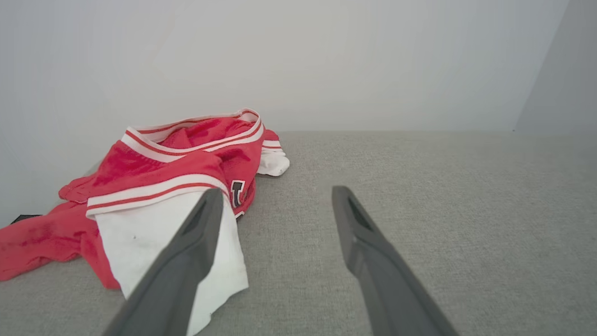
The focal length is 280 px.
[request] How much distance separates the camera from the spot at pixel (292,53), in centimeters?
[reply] I'd estimate 55.4 cm.
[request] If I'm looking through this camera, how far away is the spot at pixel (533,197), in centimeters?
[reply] That's 28.1 cm.
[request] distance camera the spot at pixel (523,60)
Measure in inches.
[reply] Approximately 24.4 in.
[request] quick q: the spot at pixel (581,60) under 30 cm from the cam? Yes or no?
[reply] no
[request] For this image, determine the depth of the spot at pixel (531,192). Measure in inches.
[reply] I'd say 11.3 in.
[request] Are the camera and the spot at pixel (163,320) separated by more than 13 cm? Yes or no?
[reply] no
